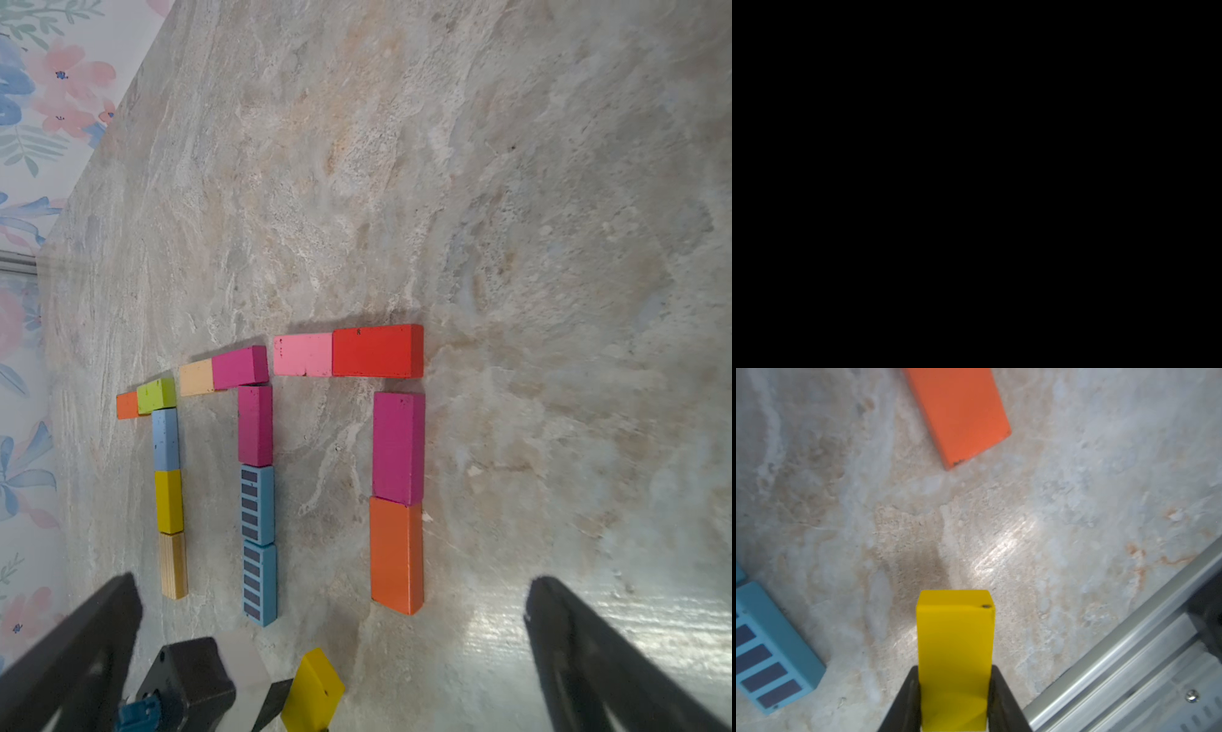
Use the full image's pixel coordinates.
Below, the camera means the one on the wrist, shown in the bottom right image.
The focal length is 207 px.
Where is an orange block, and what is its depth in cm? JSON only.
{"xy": [960, 413], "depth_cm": 8.3}
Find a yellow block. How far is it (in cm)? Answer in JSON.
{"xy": [954, 649], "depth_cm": 7.8}
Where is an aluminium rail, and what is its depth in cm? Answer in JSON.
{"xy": [1144, 656], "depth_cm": 14.7}
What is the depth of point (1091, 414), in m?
0.10
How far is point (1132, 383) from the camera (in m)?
0.10
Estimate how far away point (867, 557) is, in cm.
10.7
